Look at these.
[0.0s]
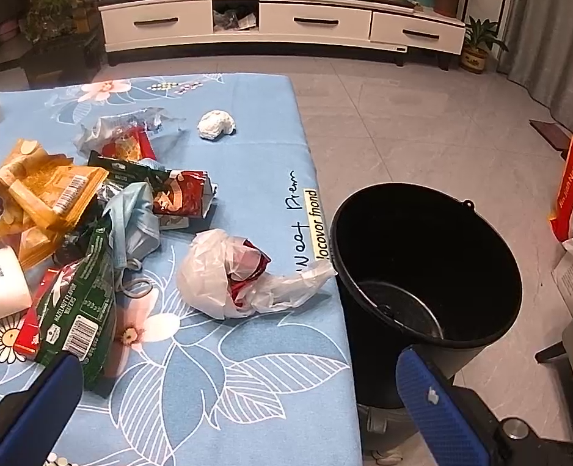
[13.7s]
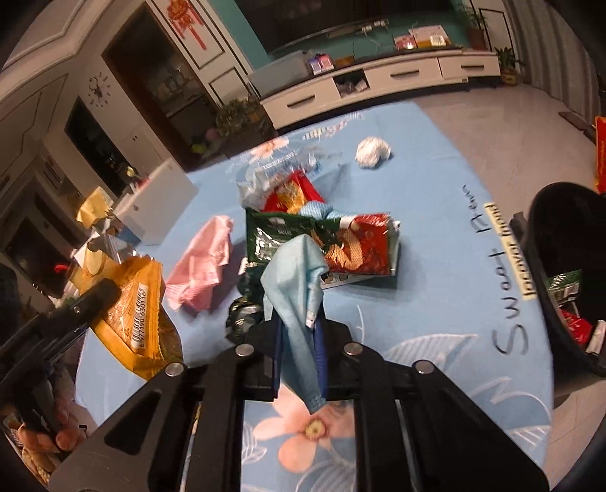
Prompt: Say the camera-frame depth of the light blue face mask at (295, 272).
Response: approx. 10.3 cm

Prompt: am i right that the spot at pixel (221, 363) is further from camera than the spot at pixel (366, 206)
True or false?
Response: false

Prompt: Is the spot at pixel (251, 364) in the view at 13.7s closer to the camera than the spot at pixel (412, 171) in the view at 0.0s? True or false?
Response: true

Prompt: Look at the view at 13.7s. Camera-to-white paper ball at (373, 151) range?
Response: approx. 27.8 cm

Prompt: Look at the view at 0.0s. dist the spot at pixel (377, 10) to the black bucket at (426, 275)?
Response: approx. 178.0 cm

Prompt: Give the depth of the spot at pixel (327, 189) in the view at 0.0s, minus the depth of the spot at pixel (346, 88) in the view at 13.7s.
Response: -33.0 cm

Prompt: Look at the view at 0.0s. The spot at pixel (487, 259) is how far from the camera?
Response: approx. 41.5 cm

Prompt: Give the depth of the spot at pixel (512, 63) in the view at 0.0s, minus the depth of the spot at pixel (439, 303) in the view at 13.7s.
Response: 195.0 cm

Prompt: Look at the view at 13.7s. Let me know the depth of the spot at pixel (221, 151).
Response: approx. 170.3 cm

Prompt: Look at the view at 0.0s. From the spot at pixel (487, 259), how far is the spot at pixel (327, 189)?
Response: approx. 73.6 cm

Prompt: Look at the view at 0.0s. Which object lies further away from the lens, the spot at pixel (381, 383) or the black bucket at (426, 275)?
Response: the black bucket at (426, 275)

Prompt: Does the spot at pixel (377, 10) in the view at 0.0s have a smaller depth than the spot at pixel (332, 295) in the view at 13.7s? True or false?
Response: false

